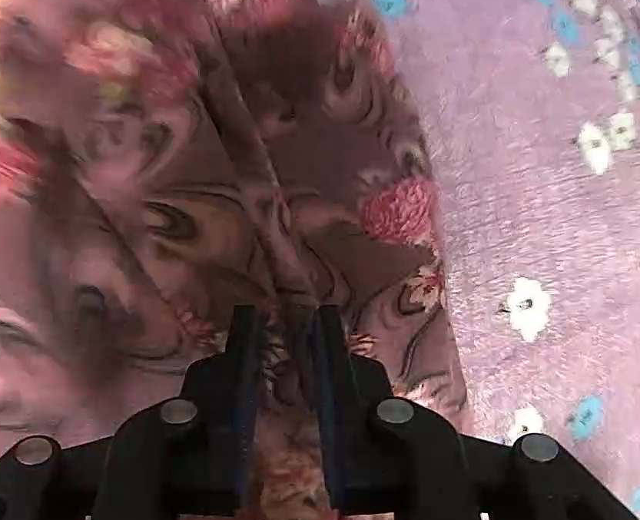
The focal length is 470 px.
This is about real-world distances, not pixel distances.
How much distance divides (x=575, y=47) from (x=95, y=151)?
26.5 cm

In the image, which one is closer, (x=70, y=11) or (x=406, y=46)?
(x=70, y=11)

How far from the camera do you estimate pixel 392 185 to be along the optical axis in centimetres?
17.2

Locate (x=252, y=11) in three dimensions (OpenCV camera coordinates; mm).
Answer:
(-26, -99, 169)

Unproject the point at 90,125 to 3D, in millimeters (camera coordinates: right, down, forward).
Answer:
(-78, -44, 142)

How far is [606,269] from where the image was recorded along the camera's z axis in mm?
215

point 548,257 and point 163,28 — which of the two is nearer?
point 163,28

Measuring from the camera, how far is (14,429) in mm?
123

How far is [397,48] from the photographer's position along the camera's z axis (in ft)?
0.654

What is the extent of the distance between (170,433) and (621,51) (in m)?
0.329

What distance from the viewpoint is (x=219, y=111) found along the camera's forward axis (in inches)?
6.17

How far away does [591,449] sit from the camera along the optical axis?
19.8 cm

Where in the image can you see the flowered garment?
(17,187)

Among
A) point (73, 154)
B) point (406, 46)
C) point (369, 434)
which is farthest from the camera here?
point (406, 46)

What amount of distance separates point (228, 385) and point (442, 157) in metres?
0.152

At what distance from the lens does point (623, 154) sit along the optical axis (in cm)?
23.7

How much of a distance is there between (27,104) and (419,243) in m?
0.149

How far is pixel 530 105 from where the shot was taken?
0.219 m

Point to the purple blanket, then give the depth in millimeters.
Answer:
(578, 187), 222 millimeters
